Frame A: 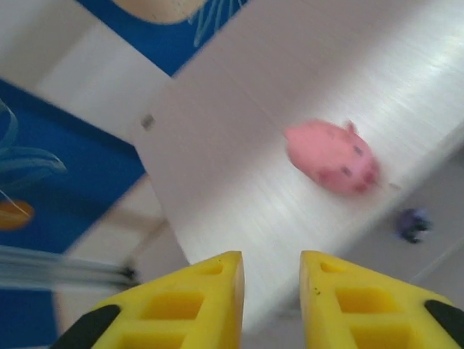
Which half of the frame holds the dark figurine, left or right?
right

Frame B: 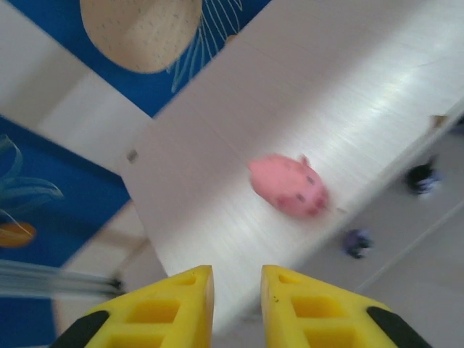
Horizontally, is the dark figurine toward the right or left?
right

